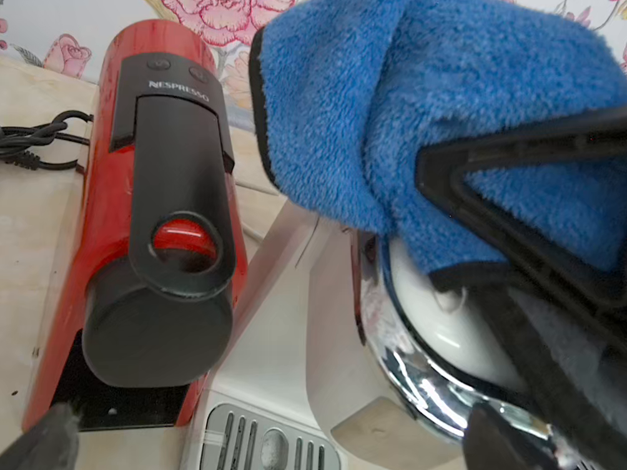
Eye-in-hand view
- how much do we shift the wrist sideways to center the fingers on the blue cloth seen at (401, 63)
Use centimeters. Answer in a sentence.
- Taken left-right from the claw, the blue cloth seen at (401, 63) is located 3.9 cm to the right.
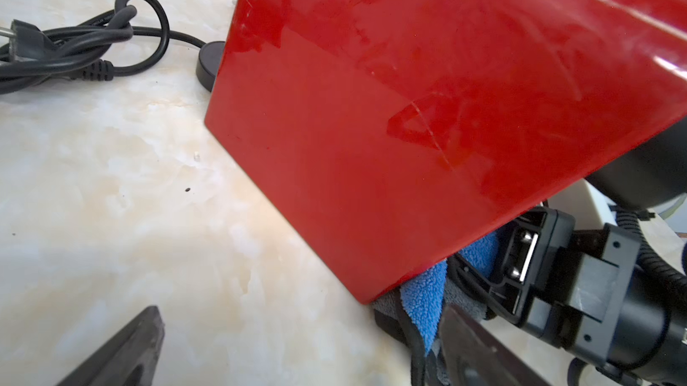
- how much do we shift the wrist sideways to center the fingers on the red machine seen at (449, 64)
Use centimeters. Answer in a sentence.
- Taken left-right from the claw, the red machine seen at (449, 64) is located 5.7 cm to the right.
